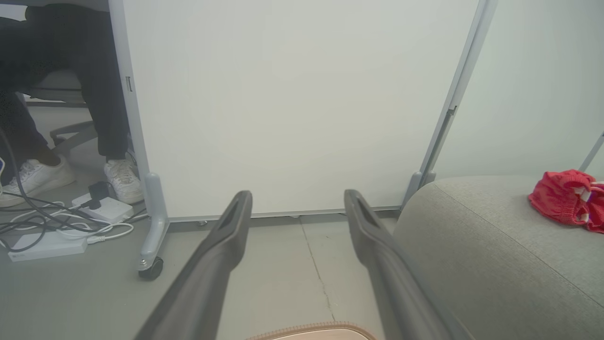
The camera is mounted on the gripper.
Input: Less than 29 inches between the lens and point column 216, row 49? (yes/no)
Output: yes
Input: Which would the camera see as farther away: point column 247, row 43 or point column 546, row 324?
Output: point column 247, row 43
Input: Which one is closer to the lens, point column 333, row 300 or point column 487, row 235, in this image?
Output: point column 487, row 235
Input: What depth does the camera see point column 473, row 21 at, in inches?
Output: about 27.7 inches
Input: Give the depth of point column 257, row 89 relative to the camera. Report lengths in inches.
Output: about 24.9 inches
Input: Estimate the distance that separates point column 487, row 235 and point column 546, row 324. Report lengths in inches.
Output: about 6.3 inches
